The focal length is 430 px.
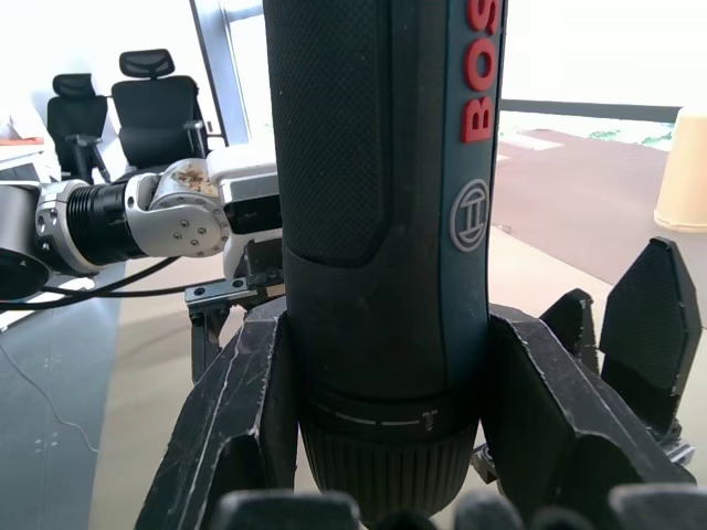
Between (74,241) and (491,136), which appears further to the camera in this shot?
(74,241)

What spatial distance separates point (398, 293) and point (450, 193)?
0.055 feet

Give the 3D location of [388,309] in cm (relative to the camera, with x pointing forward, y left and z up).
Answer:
(6.7, -0.5, -0.7)

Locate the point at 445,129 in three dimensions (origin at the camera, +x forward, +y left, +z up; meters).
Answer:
(0.060, -0.012, 0.019)

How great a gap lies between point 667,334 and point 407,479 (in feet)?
0.377

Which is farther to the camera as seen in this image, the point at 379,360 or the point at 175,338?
the point at 175,338

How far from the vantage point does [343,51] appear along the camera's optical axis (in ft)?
0.192

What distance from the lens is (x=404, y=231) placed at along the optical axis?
63 millimetres

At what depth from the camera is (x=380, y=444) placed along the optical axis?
0.077m

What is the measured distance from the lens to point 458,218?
0.213 ft

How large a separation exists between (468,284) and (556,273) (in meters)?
0.340

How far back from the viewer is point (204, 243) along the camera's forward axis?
0.958ft

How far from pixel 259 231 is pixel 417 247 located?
0.521 feet

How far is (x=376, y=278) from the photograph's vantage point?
66 millimetres

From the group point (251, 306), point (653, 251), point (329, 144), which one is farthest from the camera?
point (251, 306)

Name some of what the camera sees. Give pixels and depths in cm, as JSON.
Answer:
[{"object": "electric screwdriver", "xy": [381, 221], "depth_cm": 6.3}]

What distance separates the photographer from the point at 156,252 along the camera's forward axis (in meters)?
0.291

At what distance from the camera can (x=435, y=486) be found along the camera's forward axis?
84mm
